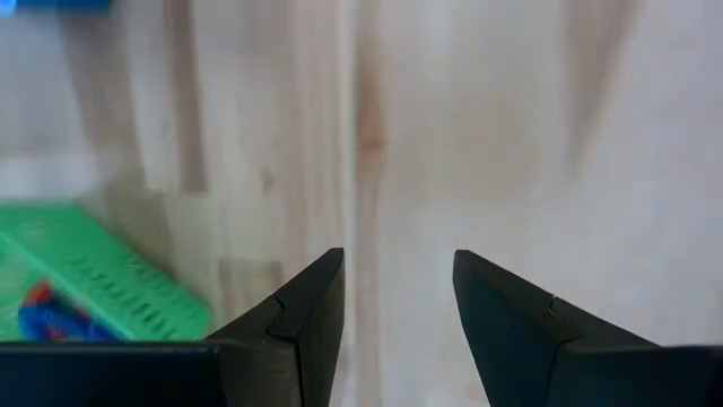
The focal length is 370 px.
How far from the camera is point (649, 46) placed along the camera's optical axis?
0.497 ft

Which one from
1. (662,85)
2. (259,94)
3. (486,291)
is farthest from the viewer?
(259,94)

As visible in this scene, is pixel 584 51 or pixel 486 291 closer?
pixel 486 291

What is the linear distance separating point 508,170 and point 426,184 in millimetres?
40

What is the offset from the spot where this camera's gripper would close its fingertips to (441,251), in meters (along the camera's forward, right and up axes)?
(0.083, 0.030, -0.005)

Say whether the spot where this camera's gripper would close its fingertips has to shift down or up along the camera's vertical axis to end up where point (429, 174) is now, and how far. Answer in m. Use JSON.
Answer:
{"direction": "up", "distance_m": 0.035}

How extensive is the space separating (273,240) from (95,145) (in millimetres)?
127

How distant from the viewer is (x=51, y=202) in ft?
0.788

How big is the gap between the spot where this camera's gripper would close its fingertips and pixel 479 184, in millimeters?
89

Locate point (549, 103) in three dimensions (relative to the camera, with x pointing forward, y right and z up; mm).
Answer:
(165, 84, 46)

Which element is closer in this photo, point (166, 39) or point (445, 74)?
point (445, 74)

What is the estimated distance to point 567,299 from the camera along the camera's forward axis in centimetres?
18.4

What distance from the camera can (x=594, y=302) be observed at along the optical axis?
18.2 centimetres

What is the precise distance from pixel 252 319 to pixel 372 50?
0.484 ft

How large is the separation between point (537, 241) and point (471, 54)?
0.312ft

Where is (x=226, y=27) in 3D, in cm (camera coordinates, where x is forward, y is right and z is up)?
(18.7, -7.1, 9.2)

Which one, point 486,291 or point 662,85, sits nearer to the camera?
point 486,291

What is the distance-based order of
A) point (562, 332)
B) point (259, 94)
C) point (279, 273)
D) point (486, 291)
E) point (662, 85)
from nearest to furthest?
point (562, 332) → point (486, 291) → point (662, 85) → point (259, 94) → point (279, 273)

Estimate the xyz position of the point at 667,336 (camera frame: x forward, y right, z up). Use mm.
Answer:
(178, 149, -64)

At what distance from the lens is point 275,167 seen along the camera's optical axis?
0.201 meters

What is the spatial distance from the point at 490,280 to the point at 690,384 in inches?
1.80

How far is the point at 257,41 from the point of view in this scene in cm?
18.6

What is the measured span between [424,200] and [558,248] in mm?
70

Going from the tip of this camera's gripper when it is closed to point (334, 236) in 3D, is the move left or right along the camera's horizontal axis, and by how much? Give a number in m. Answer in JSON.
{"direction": "left", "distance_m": 0.026}

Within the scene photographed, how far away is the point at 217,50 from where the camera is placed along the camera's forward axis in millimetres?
191

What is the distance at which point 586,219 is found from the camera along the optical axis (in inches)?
6.82

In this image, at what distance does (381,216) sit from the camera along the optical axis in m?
0.195
